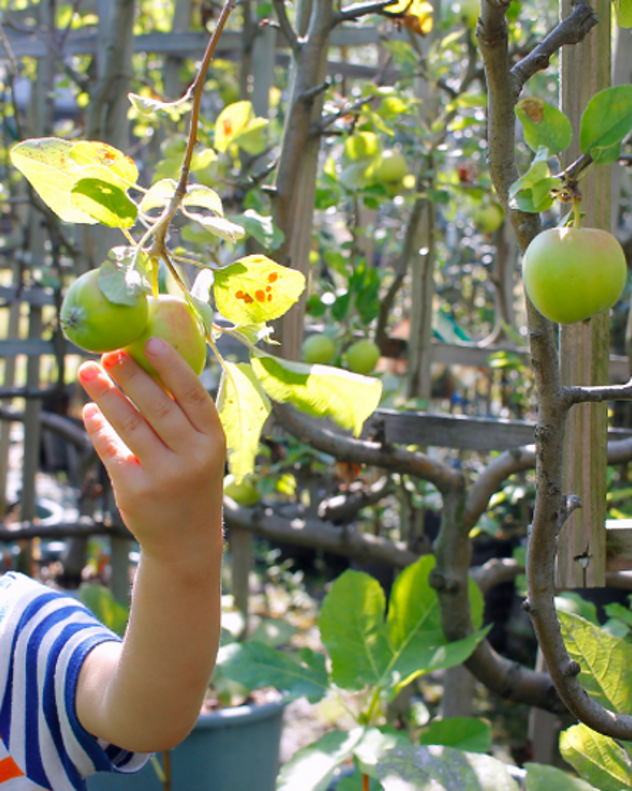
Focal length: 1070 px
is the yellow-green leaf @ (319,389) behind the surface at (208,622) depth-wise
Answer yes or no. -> No.
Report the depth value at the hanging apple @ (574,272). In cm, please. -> 58.3 cm.
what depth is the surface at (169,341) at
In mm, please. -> 589 mm.
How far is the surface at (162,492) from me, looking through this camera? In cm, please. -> 62.0 cm.
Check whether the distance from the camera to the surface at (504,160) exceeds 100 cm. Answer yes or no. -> No.
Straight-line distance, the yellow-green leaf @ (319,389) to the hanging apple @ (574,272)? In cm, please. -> 15.3 cm.
